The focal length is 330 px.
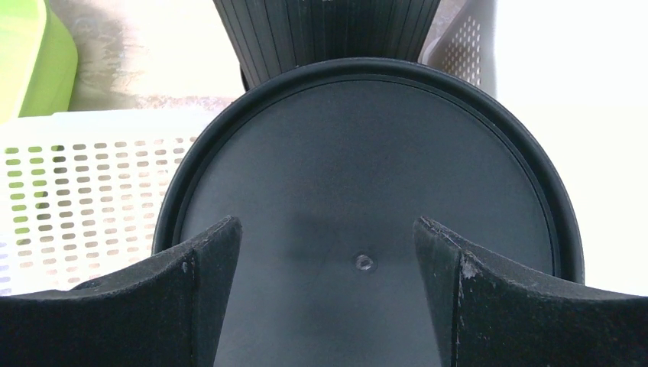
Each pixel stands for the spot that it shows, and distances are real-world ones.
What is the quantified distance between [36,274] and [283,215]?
309 mm

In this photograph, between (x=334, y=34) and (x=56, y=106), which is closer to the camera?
(x=334, y=34)

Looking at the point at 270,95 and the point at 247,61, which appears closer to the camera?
the point at 270,95

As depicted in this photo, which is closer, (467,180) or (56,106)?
(467,180)

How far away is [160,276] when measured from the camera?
8.2 centimetres

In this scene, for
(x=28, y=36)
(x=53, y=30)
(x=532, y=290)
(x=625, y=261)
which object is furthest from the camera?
(x=28, y=36)

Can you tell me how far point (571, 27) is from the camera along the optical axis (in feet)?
0.832

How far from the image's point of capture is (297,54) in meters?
0.235

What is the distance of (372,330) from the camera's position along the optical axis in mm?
187

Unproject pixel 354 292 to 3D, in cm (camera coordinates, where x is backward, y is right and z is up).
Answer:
(-18.9, 1.4, -6.0)

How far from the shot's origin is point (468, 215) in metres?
0.192

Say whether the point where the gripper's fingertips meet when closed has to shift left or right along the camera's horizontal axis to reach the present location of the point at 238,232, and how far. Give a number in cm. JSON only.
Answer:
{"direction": "left", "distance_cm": 3.9}

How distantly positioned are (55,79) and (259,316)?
15.93 inches

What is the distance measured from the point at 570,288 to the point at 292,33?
200 millimetres

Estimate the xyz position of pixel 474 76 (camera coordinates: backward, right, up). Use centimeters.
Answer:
(-29.6, 13.0, 10.1)

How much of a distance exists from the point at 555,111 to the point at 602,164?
53 millimetres

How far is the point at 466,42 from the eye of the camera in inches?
12.57

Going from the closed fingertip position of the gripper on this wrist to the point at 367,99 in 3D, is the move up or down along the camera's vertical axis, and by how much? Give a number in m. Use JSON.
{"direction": "up", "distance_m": 0.069}

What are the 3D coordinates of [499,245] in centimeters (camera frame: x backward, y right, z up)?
(-19.1, 9.8, -3.3)

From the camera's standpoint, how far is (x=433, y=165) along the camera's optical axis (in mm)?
195

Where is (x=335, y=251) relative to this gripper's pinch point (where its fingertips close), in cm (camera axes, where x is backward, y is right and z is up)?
(-4.1, 0.5, -2.1)

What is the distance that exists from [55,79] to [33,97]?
0.151ft

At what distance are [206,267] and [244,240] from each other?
8.3 centimetres

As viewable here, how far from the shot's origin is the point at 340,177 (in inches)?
7.65

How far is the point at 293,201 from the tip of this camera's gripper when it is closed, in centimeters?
4.8

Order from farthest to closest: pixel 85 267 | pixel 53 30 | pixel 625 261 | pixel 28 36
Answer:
pixel 28 36 → pixel 53 30 → pixel 85 267 → pixel 625 261

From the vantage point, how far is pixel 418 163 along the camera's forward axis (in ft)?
0.639
